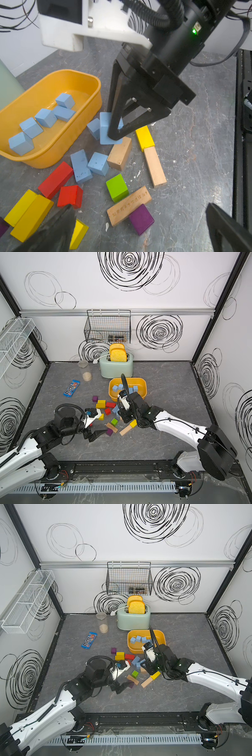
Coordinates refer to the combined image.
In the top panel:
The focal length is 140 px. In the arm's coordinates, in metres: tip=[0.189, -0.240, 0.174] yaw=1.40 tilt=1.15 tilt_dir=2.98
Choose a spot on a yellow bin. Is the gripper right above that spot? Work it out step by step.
Yellow bin: at (4, 139)
Spot straight below the gripper: (141, 228)
Error right in the image ≈ -0.301 m
Error up in the image ≈ 0.153 m
Image right, in the arm's axes = (cos(yaw), sin(yaw)) = (cos(1.40), sin(1.40)) = (0.170, 0.985)
Image up, in the arm's axes = (-sin(yaw), cos(yaw)) = (-0.985, 0.170)
Move = error right * image right + error up * image up = -0.301 * (0.170, 0.985) + 0.153 * (-0.985, 0.170) = (-0.202, -0.270) m
New position = tip + move = (0.189, -0.240) + (-0.202, -0.270) = (-0.013, -0.510) m
Distance to move = sqrt((-0.202)^2 + (-0.270)^2) = 0.337 m
Lined up (within 0.02 m)? 0.337 >= 0.02, so no
